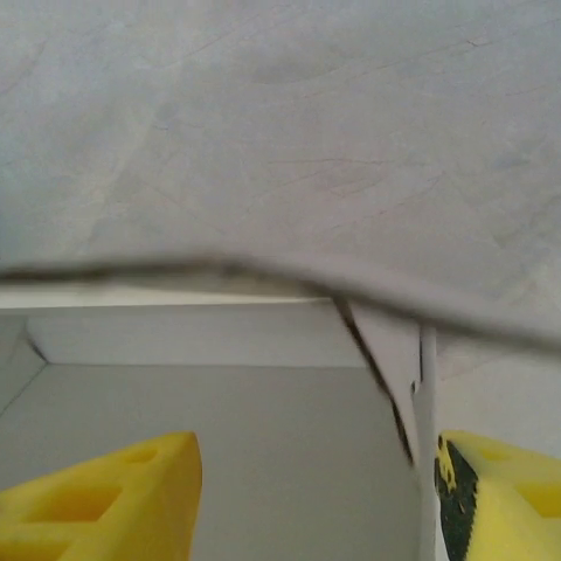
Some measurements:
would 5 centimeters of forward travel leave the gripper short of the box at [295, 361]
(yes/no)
Yes.

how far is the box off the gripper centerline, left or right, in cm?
0.8 centimeters left.

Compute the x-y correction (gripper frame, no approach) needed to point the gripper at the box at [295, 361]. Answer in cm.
0.8 centimeters left, 4.9 centimeters down.

